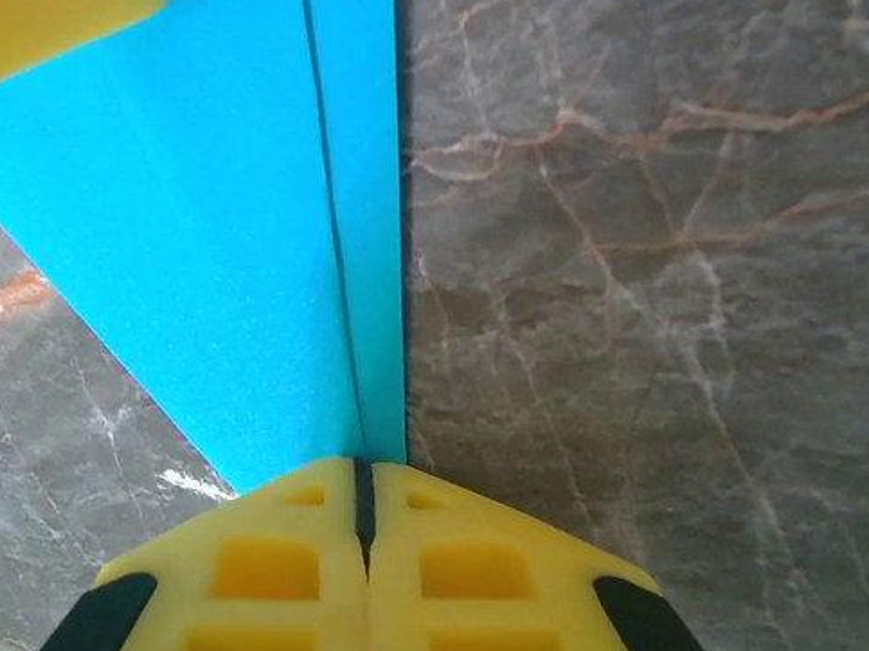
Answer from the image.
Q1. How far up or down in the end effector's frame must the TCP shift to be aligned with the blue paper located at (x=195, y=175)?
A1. Up 4.1 centimeters

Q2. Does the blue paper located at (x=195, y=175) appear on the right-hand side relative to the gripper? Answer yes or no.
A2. No

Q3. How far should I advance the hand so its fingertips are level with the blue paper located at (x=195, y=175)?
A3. Approximately 1.4 centimeters

